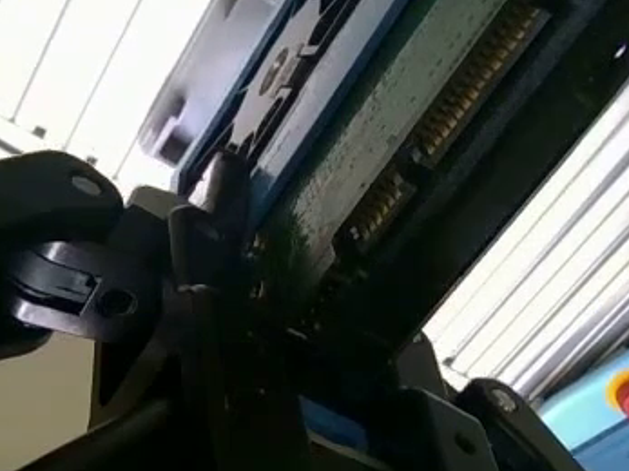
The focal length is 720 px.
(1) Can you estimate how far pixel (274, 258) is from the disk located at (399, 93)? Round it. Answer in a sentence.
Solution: I'd say 4 cm.
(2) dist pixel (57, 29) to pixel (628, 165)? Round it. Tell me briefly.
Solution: Close to 40 cm.
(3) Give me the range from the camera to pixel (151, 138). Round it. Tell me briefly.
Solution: Approximately 50 cm.
